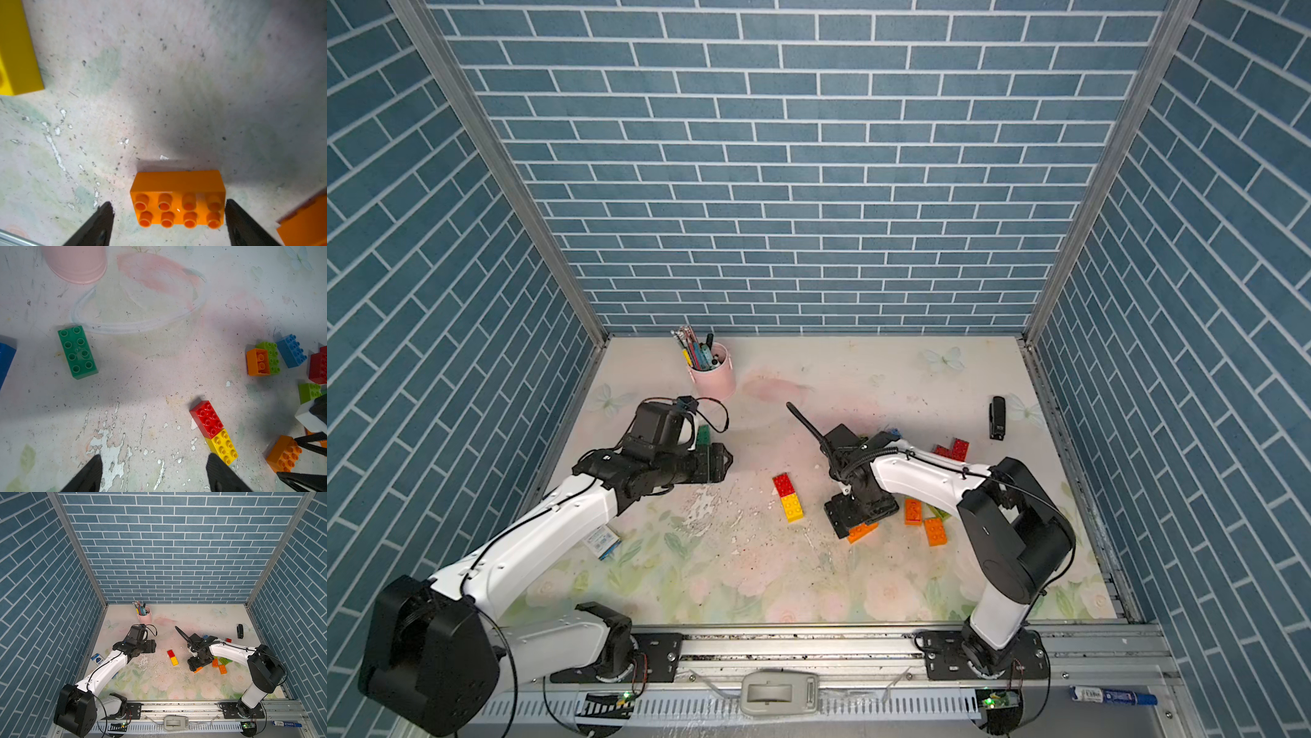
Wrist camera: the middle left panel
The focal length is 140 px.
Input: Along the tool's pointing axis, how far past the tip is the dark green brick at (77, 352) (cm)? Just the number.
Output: 12.2
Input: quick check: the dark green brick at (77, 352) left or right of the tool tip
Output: left
